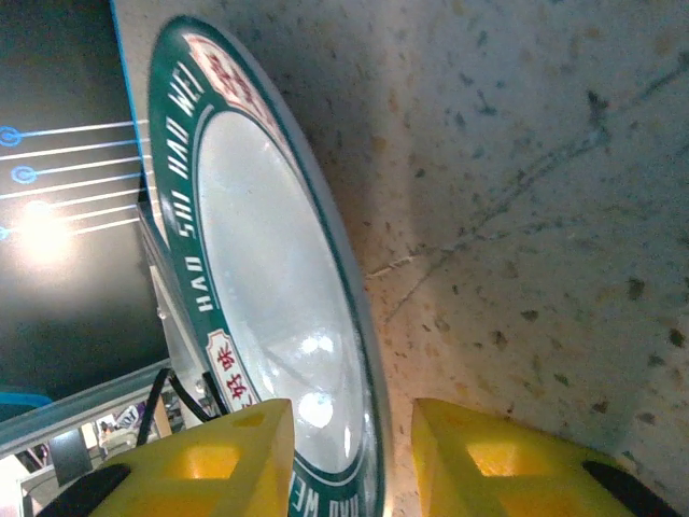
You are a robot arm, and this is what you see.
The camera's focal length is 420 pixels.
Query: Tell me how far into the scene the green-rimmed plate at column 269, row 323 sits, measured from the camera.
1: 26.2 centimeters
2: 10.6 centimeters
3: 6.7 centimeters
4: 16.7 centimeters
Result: 4
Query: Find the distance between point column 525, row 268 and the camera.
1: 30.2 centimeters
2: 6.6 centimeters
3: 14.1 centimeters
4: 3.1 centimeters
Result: 2
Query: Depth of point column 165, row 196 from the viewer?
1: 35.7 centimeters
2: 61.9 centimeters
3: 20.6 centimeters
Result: 3
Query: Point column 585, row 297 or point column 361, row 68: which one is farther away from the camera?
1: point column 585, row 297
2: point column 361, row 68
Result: 2
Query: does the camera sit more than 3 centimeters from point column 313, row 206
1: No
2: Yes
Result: 2
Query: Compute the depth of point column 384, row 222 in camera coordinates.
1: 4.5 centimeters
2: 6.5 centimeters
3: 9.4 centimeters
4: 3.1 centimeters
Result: 3
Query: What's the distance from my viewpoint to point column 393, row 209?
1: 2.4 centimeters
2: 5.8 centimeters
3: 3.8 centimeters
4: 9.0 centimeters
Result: 4
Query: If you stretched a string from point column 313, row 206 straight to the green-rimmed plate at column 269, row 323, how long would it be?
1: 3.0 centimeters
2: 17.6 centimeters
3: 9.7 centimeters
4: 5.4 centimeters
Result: 3
